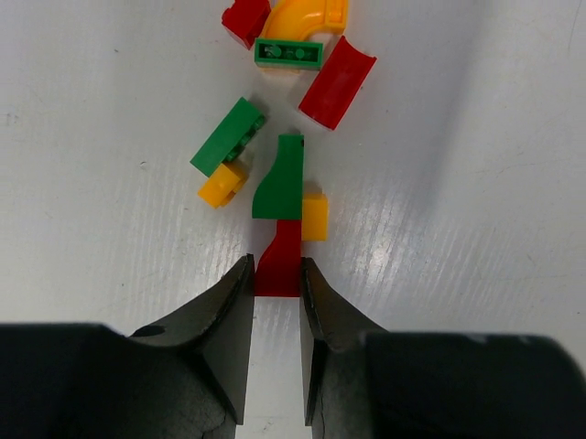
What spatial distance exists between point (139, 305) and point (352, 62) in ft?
0.46

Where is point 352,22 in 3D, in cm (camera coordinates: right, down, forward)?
(2.3, -7.7, 13.8)

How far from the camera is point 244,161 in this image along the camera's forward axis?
151 millimetres

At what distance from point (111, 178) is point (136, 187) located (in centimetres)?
1.2

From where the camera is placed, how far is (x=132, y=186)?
0.15 metres

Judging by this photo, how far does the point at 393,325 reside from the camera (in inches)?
6.56

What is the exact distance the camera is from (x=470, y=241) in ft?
0.51

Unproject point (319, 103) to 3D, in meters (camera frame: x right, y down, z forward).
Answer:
(0.010, -0.044, 0.132)

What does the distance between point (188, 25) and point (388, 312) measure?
149mm

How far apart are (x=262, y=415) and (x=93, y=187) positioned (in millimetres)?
123

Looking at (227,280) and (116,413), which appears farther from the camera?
(227,280)

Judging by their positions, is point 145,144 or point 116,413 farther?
point 145,144

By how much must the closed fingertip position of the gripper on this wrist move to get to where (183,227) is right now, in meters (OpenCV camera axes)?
(-0.042, -0.015, 0.009)

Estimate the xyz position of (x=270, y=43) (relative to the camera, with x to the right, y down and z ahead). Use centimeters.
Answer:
(-0.7, -6.2, 12.3)

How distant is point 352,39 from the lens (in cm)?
13.9

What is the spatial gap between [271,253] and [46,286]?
112 mm

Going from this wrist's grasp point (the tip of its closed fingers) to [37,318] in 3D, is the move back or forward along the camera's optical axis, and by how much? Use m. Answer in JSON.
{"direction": "forward", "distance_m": 0.021}

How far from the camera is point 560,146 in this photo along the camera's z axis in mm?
147

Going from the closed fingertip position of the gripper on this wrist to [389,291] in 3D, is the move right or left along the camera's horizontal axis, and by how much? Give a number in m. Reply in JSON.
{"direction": "right", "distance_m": 0.050}

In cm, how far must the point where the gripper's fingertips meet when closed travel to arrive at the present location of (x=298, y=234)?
1.8

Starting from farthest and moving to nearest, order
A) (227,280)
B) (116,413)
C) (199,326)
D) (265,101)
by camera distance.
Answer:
(265,101)
(227,280)
(199,326)
(116,413)

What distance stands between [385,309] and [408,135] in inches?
3.08

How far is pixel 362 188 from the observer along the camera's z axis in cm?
15.3

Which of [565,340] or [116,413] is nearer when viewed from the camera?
[116,413]

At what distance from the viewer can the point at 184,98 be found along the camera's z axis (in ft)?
0.48

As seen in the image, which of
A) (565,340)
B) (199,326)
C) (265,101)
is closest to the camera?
(199,326)

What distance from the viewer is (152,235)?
0.524 feet
